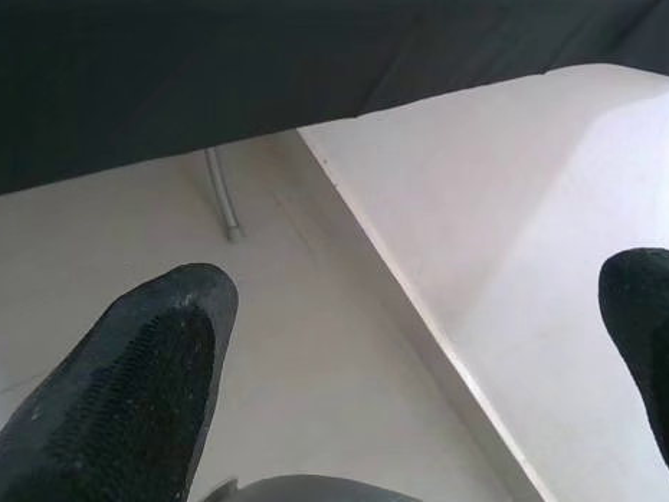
Depth of the point at (59, 20) from the viewer?
A) 200 millimetres
B) 419 millimetres
Answer:
A
camera to the point at (384, 281) distance pls
A) 604 millimetres
B) 1006 millimetres
C) 218 millimetres
D) 363 millimetres
Answer:
B
From the camera, how far is the point at (659, 348)?
A) 79 millimetres
B) 120 millimetres
Answer:
A
Which is closest to the camera between the point at (228, 229) and the point at (164, 315)?
A) the point at (164, 315)
B) the point at (228, 229)
Answer:
A
